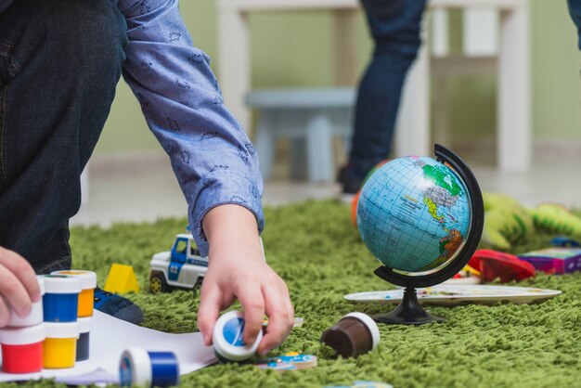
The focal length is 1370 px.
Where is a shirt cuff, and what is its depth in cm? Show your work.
Pixel: (224, 198)
Edges: (189, 223), (258, 187)
Apparent size = sqrt((258 - 189)^2 + (223 - 187)^2) = 78 px
Physical size: about 7.5 cm
Distance = focal length * physical size / apparent size = 1370 * 7.5 / 78 = 131.7 cm
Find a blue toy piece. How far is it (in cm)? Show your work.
Pixel: (288, 362)
Edges: (254, 364), (316, 360)
Apparent size = sqrt((316 - 254)^2 + (364 - 360)^2) = 62 px
Physical size: about 5.7 cm
Distance = focal length * physical size / apparent size = 1370 * 5.7 / 62 = 126.0 cm
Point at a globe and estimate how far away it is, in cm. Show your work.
Pixel: (419, 226)
Edges: (401, 322), (436, 144)
Apparent size = sqrt((436 - 401)^2 + (322 - 144)^2) = 181 px
Physical size: about 19.1 cm
Distance = focal length * physical size / apparent size = 1370 * 19.1 / 181 = 144.6 cm
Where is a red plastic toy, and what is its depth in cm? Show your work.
Pixel: (500, 265)
Edges: (470, 260), (534, 273)
Apparent size = sqrt((534 - 470)^2 + (273 - 260)^2) = 65 px
Physical size: about 8.1 cm
Distance = focal length * physical size / apparent size = 1370 * 8.1 / 65 = 170.7 cm
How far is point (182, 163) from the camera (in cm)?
136.7
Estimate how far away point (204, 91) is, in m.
1.392
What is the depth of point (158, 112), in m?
1.399
